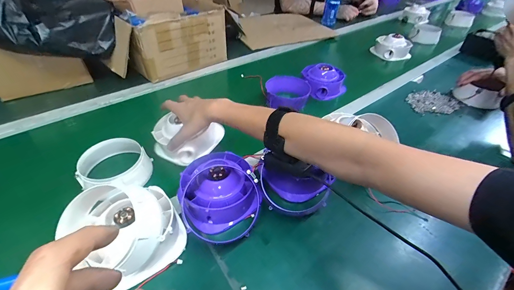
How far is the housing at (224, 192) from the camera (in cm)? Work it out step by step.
Edges: (219, 152), (219, 244)
Actual size ≈ 16.4 cm
Apparent size = 244 − 152 = 92 px
Focal length ≈ 250 px
Distance = focal length × actual size / apparent size = 250 × 16.4 / 92 = 44.6 cm
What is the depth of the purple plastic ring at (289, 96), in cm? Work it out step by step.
Edges: (265, 92), (310, 92)
Actual size ≈ 13.3 cm
Apparent size = 310 − 265 = 45 px
Distance = focal length × actual size / apparent size = 250 × 13.3 / 45 = 73.9 cm
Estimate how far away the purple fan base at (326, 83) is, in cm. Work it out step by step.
Edges: (302, 76), (345, 76)
Actual size ≈ 13.6 cm
Apparent size = 345 − 302 = 43 px
Distance = focal length × actual size / apparent size = 250 × 13.6 / 43 = 79.1 cm
